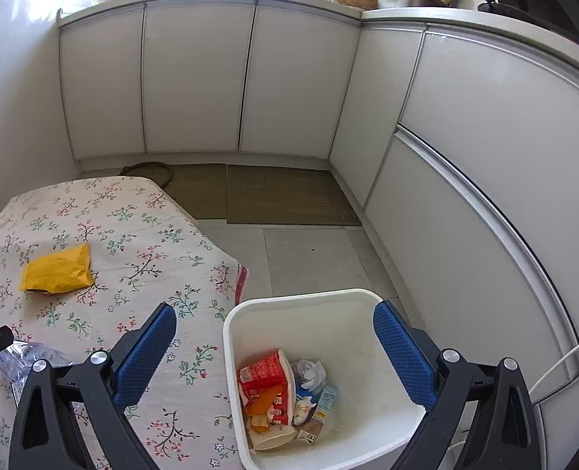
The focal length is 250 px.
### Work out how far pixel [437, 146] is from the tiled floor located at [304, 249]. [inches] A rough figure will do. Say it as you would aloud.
Nineteen inches.

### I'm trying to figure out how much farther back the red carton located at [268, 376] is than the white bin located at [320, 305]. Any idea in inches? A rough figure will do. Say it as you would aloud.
Two inches.

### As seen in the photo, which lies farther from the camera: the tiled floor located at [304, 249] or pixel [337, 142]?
Pixel [337, 142].

